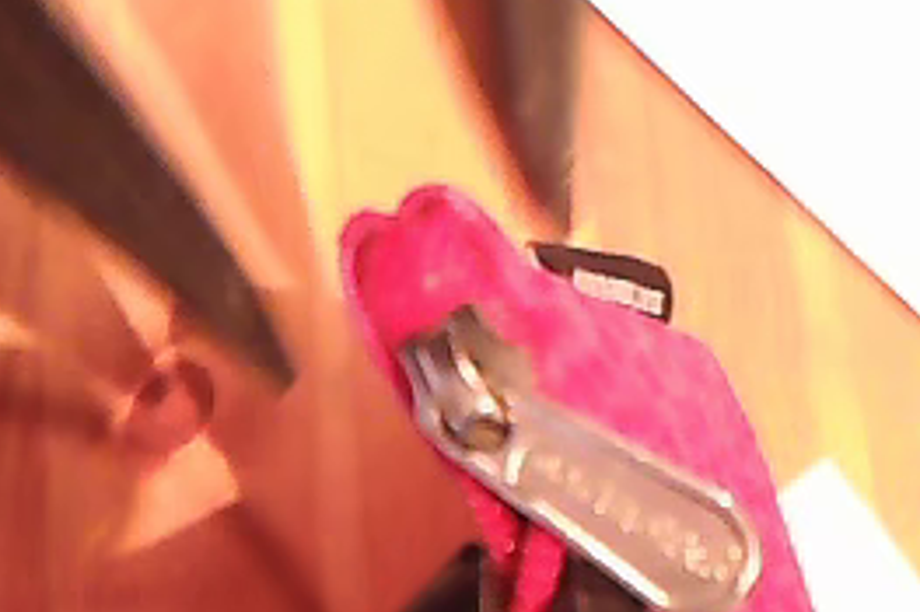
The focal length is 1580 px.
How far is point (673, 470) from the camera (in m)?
0.12
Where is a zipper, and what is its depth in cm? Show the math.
Pixel: (666, 533)
Edge pixels: (407, 344), (746, 592)
Size in the image = sqrt((746 - 407)^2 + (592 - 344)^2) = 420 px
Real size: about 3.2 cm
Distance = focal length * real size / size in the image = 1580 * 3.2 / 420 = 12.0 cm
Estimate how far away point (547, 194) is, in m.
0.15
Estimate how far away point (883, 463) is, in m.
0.28
